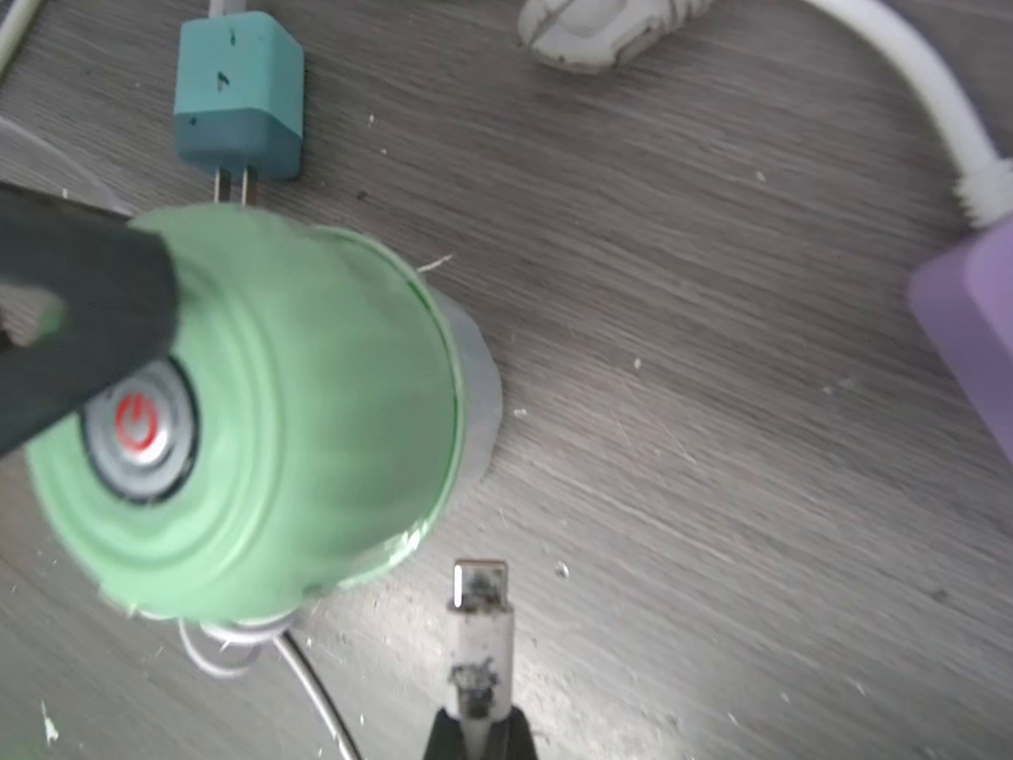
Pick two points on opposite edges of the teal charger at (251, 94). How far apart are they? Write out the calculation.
True size ≈ 4.4 cm
Opposite edges: (176, 92), (303, 97)
Size in pixels = √((303 - 176)² + (97 - 92)²) = 127 px
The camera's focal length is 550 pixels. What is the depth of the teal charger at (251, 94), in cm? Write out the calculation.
Depth = focal length · true size / size in pixels = 550 · 4.4 / 127 = 19.1 cm
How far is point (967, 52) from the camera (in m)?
0.15
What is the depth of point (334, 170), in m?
0.21
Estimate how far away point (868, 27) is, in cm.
14.8
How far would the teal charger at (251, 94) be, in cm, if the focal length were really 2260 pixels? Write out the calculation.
Depth = focal length · true size / size in pixels = 2260 · 4.4 / 127 = 78.3 cm
